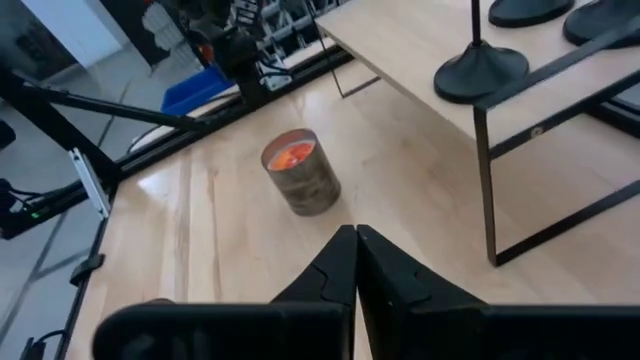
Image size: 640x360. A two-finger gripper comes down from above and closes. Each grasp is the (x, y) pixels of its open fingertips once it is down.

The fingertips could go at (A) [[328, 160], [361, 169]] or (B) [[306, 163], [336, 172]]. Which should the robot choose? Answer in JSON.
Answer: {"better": "B", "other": "finger_hits_object"}

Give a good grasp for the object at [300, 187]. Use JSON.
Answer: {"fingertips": [[273, 193], [333, 156]]}

